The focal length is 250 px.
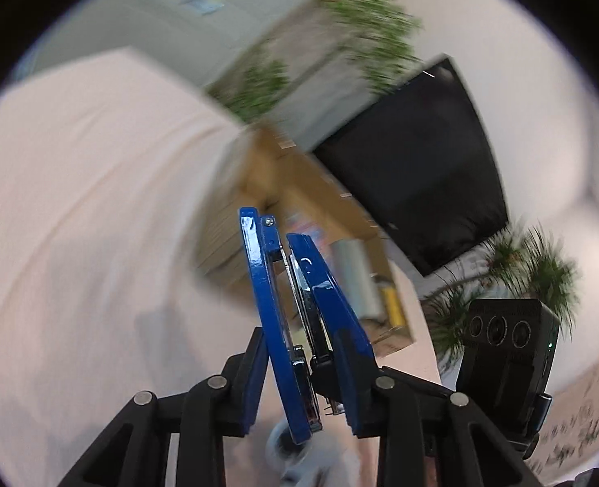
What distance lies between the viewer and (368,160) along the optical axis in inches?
38.12

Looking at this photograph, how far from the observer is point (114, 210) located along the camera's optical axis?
205mm

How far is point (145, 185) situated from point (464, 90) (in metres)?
1.110

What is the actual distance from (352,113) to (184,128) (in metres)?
0.891

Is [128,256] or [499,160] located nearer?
[128,256]

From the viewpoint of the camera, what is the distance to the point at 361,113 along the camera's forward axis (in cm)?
84.6

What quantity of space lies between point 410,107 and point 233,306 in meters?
0.951

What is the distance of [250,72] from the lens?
892 mm

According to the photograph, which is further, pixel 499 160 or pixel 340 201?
pixel 499 160

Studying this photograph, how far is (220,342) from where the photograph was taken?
0.227 meters

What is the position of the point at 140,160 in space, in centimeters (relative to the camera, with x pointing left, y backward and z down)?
(20.5, -26.8, -11.1)

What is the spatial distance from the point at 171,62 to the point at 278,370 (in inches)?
36.94

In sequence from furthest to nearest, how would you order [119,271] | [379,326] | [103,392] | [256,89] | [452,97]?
[256,89] > [452,97] > [379,326] > [119,271] > [103,392]

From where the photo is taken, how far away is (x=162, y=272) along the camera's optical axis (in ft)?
0.727

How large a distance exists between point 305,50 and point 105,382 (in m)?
1.223

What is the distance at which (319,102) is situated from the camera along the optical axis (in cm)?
103.8

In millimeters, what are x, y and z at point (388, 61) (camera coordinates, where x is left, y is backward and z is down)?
(-373, -813, -779)

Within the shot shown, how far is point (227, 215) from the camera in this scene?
0.262 m

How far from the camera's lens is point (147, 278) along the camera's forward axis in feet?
0.670

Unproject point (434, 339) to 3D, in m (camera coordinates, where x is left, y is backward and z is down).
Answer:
(-0.824, -1.297, 0.570)

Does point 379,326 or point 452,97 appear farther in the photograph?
point 452,97

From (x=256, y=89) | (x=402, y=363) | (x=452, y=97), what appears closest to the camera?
(x=402, y=363)

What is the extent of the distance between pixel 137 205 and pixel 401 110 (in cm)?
94.7
